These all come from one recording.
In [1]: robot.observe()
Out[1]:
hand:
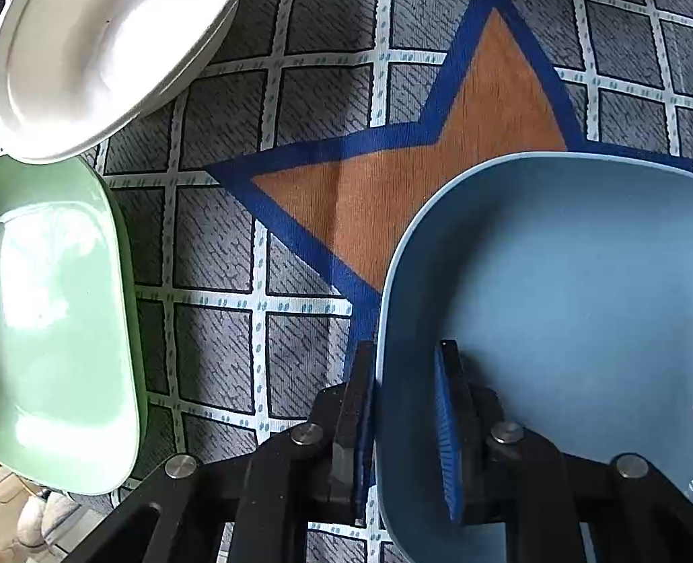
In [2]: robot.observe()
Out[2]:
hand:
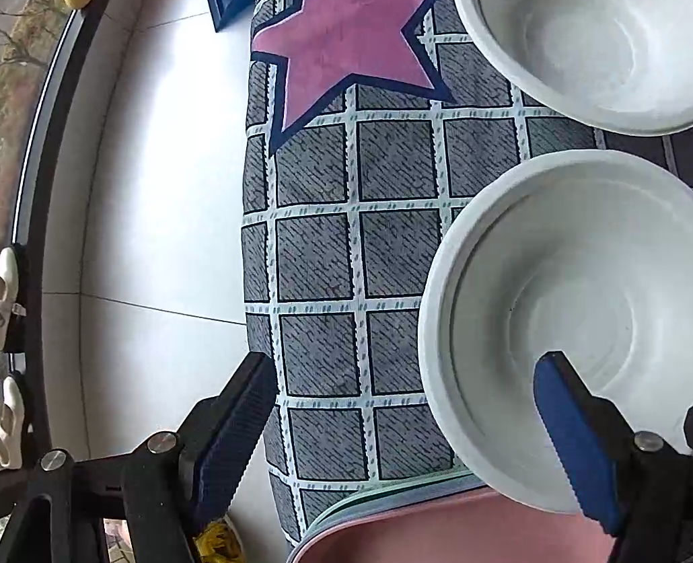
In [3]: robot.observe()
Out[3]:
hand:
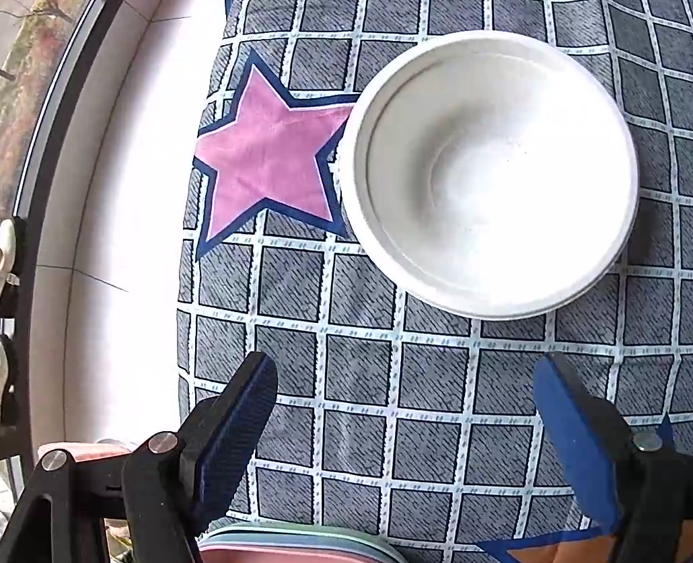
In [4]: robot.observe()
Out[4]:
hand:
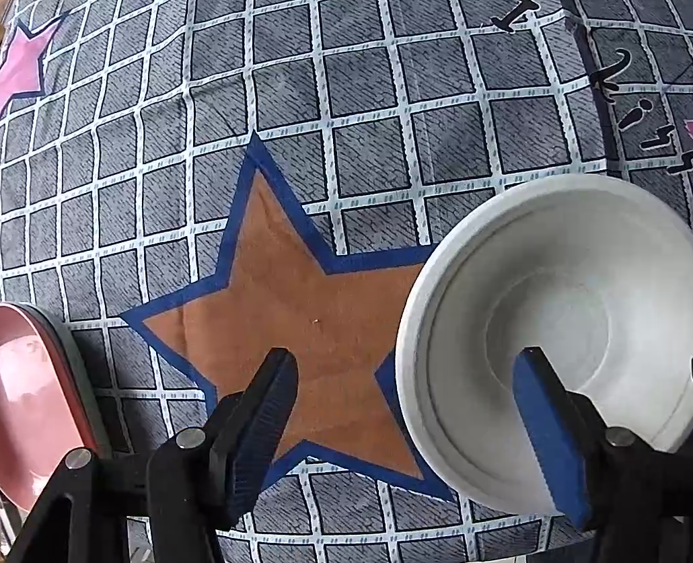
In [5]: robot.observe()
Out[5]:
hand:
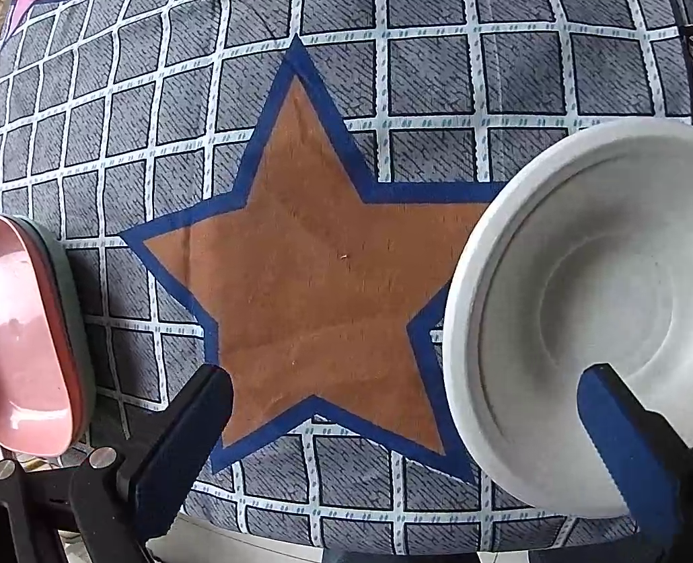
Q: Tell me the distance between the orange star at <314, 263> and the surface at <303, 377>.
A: It's about 5.3 centimetres.
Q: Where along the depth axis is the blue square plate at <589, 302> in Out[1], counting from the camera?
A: 12.7 centimetres from the camera.
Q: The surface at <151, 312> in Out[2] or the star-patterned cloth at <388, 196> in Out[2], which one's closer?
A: It's the star-patterned cloth at <388, 196> in Out[2].
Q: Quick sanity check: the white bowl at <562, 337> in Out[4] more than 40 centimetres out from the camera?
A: nope
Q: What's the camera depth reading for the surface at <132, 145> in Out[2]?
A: I'd say 94.7 centimetres.
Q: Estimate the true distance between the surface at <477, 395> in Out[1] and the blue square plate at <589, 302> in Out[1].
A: About 6.3 centimetres, straight-line.
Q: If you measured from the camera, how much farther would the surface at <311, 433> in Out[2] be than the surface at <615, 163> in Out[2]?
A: by 6.5 centimetres
